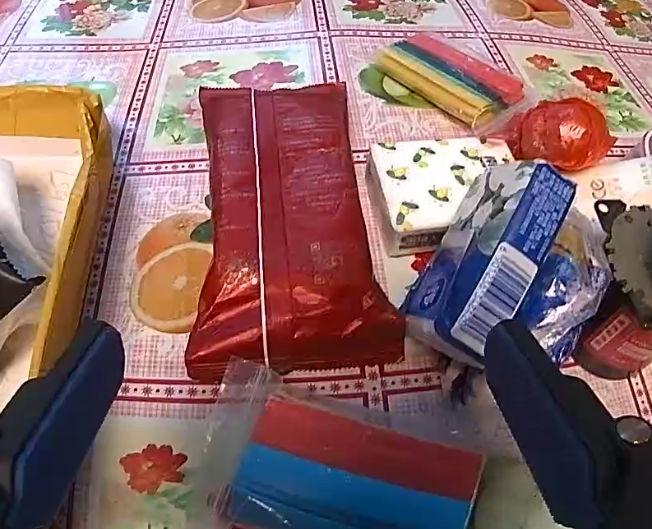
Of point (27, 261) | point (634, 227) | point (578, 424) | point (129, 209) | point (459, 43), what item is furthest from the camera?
point (459, 43)

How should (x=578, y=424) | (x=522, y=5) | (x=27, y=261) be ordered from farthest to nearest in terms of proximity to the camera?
1. (x=522, y=5)
2. (x=27, y=261)
3. (x=578, y=424)

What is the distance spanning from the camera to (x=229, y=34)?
33.0cm

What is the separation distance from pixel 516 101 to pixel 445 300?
16.8 centimetres

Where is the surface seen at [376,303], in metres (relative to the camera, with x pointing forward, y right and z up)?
(0.199, 0.020, -0.016)

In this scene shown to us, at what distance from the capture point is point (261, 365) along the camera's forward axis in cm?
19.1

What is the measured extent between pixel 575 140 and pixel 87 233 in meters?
0.230

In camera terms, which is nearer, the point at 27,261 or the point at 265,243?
the point at 27,261

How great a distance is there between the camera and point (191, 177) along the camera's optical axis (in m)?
0.255

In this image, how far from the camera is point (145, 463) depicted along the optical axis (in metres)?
0.175

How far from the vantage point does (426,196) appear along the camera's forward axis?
0.220 meters

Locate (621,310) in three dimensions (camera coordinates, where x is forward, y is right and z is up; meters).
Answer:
(0.168, 0.111, -0.021)

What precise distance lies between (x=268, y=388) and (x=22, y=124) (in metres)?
0.197

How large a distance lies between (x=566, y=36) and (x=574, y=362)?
0.284 meters

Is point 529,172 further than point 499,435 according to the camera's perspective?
No

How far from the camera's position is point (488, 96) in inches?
10.44

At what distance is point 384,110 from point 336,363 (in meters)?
0.158

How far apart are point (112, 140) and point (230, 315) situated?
146 millimetres

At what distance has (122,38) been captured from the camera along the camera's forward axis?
1.065 feet

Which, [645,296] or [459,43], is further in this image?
[459,43]

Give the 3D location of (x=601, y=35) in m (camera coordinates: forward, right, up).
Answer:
(0.360, 0.243, 0.188)

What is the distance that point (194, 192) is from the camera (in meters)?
0.249

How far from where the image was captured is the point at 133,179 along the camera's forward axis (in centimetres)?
25.2
